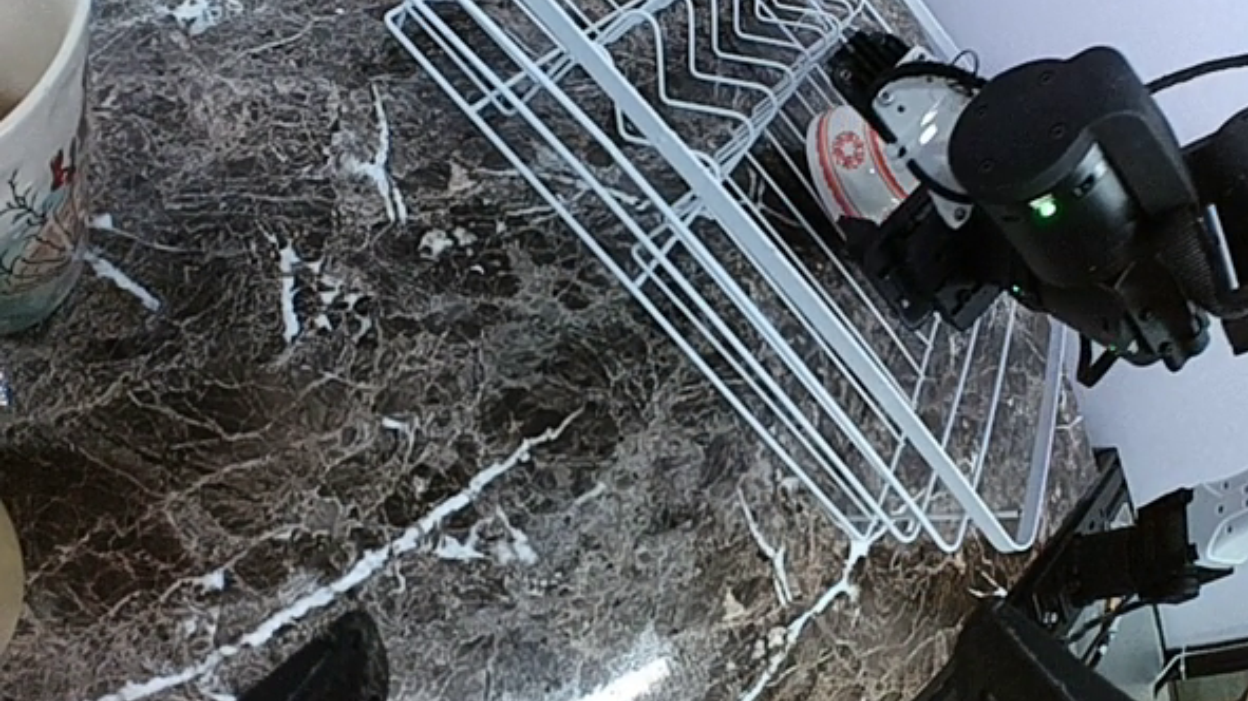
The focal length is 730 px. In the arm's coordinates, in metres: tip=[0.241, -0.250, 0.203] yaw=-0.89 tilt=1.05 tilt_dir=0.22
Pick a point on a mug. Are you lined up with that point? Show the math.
Mug: at (39, 286)
Going straight down, the gripper lands at: (352, 609)
Offset right in the picture ≈ -0.130 m
Offset up in the picture ≈ 0.081 m
Picture right, in the arm's axes = (cos(yaw), sin(yaw)) = (cos(-0.89), sin(-0.89)) = (0.629, -0.777)
Picture up, in the arm's axes = (-sin(yaw), cos(yaw)) = (0.777, 0.629)
Move = offset right × picture right + offset up × picture up = -0.130 × (0.629, -0.777) + 0.081 × (0.777, 0.629) = (-0.019, 0.152) m
Goal = tip + move = (0.241, -0.250) + (-0.019, 0.152) = (0.222, -0.098) m
Distance to move = √((-0.019)² + 0.152²) = 0.153 m
Lined up (within 0.02 m)? 0.153 ≥ 0.02, so no
